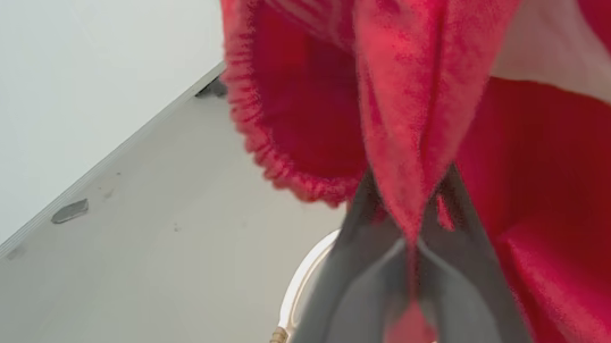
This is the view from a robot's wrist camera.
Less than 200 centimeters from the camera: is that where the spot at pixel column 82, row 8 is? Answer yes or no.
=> yes
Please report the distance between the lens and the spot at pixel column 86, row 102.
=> 84.2 centimeters
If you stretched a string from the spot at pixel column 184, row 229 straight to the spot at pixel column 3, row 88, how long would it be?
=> 29.8 centimeters
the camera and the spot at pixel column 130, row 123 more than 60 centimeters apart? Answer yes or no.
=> yes
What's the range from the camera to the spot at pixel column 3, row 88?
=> 75.2 centimeters
